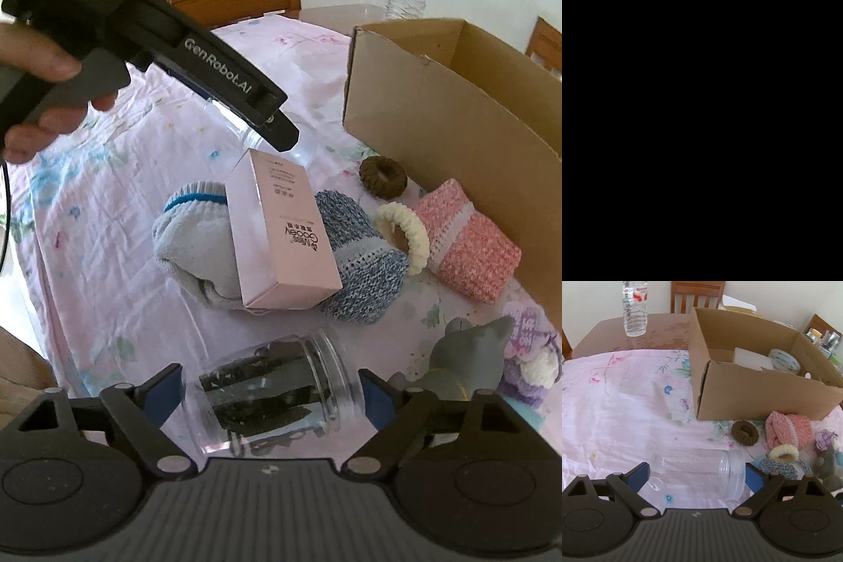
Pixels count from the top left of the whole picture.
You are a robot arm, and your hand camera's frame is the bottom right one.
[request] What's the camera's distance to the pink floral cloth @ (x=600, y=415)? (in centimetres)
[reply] 21.5 cm, roughly.
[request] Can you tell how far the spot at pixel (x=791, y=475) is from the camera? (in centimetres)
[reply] Somewhere near 16.7 cm.
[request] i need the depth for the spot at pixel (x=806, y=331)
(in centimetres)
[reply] About 110.9 cm from the camera.
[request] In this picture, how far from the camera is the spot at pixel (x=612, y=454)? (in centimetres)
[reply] I'd say 18.5 cm.
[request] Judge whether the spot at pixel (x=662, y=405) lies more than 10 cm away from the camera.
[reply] Yes.
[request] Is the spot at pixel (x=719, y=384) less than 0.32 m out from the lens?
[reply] Yes.
